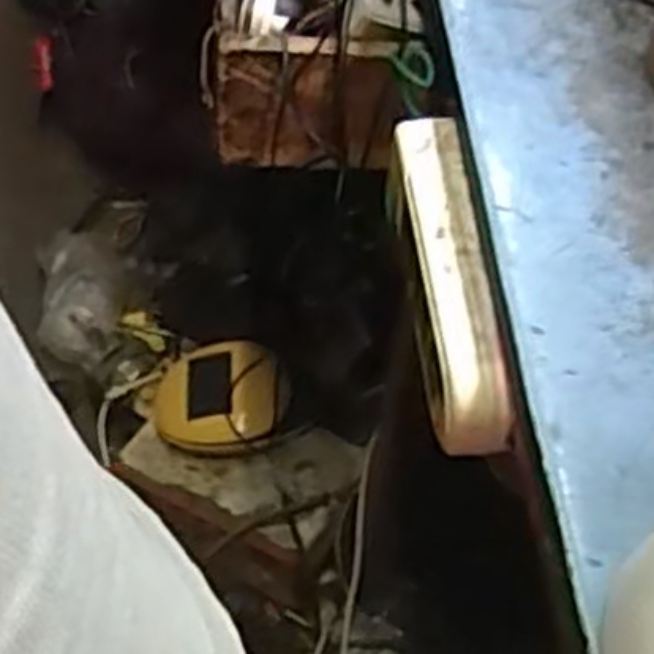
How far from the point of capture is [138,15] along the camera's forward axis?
175.0 centimetres

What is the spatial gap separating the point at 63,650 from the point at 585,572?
0.244 metres

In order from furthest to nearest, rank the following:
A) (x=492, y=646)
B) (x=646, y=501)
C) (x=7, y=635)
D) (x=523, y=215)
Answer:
(x=492, y=646), (x=523, y=215), (x=646, y=501), (x=7, y=635)

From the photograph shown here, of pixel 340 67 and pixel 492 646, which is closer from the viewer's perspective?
pixel 340 67

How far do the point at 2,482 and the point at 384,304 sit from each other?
1.268m

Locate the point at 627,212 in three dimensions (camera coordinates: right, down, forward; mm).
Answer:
(134, -51, 495)

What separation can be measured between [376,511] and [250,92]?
2.104ft

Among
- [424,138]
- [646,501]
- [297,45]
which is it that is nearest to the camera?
[646,501]

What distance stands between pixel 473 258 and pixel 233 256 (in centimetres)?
100.4

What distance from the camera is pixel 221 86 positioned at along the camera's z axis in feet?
2.318

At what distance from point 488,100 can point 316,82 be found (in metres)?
0.188

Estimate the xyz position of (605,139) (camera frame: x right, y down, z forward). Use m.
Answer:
(0.131, -0.087, 0.522)

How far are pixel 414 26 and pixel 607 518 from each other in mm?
417

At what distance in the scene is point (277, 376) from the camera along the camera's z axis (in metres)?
1.248

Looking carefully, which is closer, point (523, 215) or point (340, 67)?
point (523, 215)

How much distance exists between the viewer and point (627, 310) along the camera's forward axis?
459mm

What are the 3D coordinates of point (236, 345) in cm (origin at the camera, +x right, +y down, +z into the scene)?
(-10.5, 2.1, 126.7)

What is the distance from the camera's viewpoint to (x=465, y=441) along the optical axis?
19.05 inches

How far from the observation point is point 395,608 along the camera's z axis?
1173mm

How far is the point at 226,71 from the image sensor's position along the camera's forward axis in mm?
693

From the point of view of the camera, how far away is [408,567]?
3.929 ft

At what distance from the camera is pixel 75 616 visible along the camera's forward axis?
18.9 cm

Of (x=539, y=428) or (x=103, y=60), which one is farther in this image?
(x=103, y=60)
